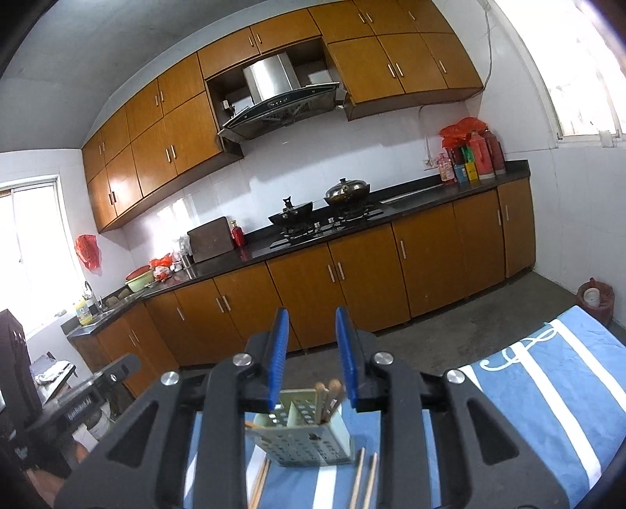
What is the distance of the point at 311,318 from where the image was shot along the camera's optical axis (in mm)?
1459

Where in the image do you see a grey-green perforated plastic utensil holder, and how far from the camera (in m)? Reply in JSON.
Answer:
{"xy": [301, 435], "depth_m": 0.235}

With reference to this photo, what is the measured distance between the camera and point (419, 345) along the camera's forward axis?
1.244 metres

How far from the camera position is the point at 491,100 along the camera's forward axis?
44.80 inches

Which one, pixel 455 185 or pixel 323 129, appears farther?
pixel 323 129

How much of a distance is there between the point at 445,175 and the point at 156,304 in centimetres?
243.8

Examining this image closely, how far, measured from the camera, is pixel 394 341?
53.83 inches

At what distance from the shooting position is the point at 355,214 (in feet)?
4.853

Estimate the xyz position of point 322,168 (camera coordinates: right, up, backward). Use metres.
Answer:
(0.077, 0.661, -1.750)

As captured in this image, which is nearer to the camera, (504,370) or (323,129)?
(504,370)

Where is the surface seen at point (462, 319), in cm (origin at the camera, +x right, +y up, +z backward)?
(95.6, -41.1, -127.6)

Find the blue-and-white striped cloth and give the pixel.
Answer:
(548, 392)

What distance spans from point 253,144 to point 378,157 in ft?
3.230

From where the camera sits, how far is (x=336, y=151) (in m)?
1.710

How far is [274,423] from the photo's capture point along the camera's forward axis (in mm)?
301

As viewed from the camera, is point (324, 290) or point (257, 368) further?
point (324, 290)

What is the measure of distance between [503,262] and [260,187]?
6.259ft

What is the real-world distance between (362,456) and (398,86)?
1.772 m

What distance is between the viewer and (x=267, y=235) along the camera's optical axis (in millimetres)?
1886
